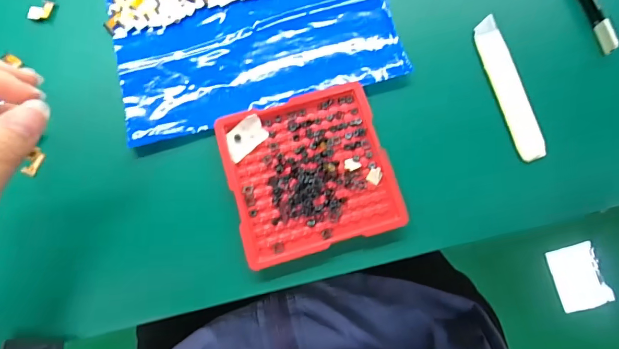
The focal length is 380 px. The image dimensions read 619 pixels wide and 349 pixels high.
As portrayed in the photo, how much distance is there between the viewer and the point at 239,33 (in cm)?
27.7

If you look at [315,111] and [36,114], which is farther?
[315,111]

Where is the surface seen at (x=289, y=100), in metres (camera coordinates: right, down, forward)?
(-0.013, -0.050, 0.256)

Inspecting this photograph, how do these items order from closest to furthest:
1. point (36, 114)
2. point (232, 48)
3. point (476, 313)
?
point (36, 114)
point (232, 48)
point (476, 313)

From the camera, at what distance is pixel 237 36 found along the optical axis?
0.277m

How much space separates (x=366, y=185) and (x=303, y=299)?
11.9 cm

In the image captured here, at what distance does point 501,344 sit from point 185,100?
314 mm

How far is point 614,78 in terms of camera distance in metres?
0.263

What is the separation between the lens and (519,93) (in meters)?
0.257

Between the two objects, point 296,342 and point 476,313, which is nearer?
point 296,342

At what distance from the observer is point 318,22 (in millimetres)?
277

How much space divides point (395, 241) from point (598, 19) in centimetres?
20.8

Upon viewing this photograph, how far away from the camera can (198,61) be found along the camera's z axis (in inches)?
10.77

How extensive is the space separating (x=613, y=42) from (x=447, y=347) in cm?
24.5

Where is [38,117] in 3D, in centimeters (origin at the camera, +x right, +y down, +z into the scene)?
(-11.9, -2.5, 16.9)

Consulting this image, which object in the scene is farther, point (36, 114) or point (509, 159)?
point (509, 159)

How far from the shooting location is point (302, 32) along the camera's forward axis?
278 millimetres

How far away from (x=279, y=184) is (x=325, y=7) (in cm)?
13.6

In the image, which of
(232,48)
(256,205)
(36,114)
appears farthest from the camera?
(232,48)

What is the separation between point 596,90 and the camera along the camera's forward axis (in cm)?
27.0

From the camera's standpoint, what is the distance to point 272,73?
10.74 inches

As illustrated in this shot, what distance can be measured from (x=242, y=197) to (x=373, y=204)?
8.3 cm

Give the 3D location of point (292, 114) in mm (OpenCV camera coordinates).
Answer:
(-12, -40, 257)
